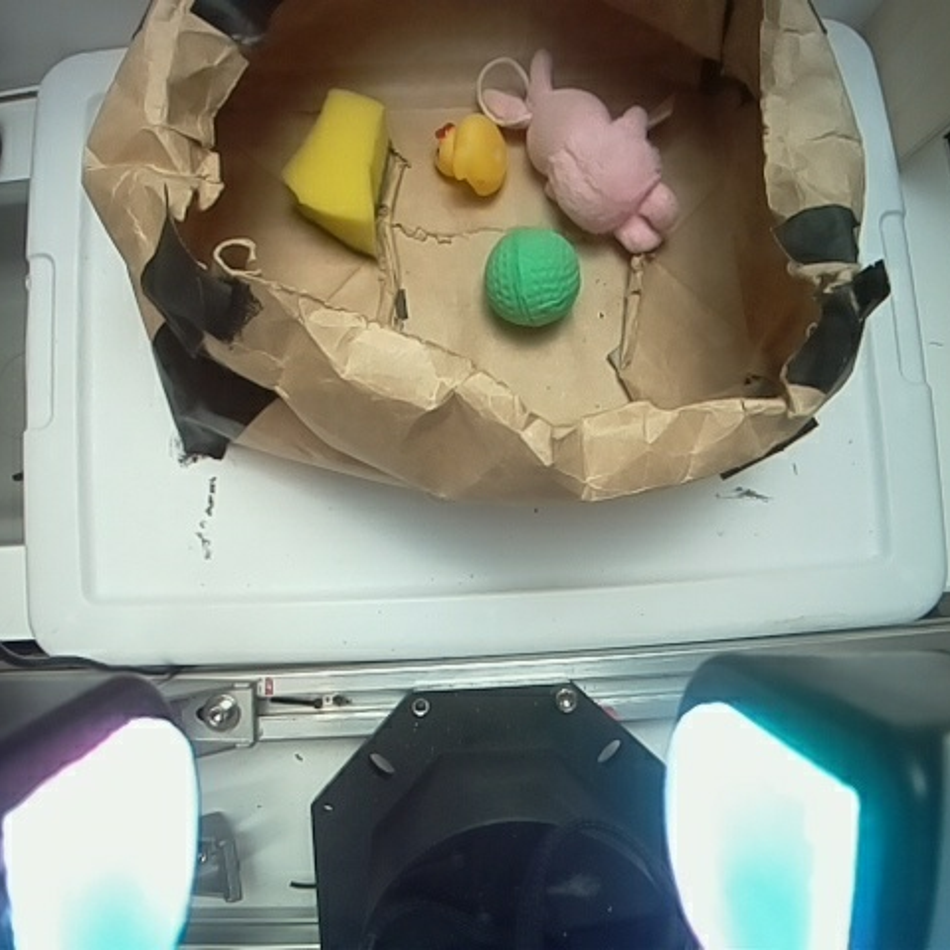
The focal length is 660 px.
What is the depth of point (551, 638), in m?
0.272
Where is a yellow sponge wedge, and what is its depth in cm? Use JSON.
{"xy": [335, 169], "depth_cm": 26.6}
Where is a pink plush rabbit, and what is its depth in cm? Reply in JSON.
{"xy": [602, 161], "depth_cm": 25.8}
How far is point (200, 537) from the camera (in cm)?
27.8
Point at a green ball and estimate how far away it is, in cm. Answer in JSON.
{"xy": [531, 276], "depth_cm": 25.8}
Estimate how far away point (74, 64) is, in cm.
29.1
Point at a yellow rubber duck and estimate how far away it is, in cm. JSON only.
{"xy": [472, 153], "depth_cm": 27.5}
